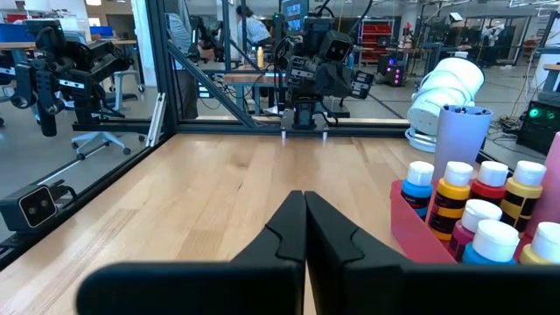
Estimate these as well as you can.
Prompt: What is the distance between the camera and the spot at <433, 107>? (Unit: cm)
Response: 59.9

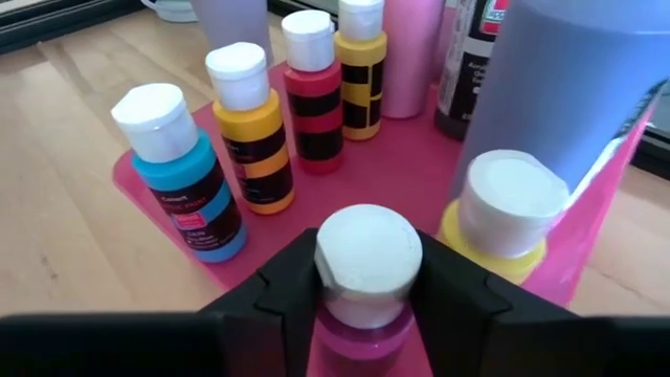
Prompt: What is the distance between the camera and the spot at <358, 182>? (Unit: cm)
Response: 23.4

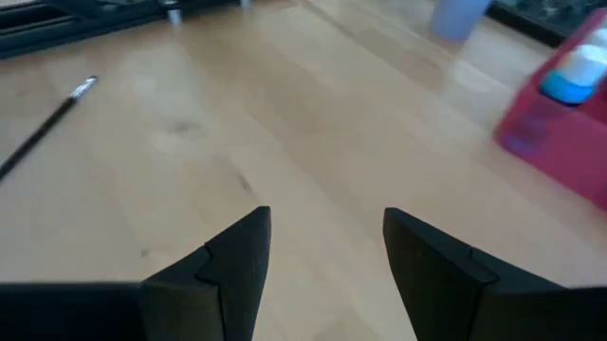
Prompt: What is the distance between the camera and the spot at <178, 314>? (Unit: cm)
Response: 4.4

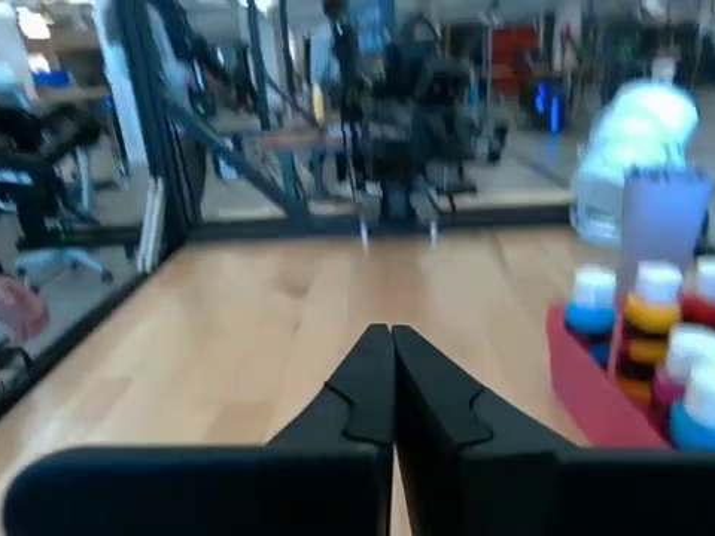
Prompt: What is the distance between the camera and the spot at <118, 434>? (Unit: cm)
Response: 37.2

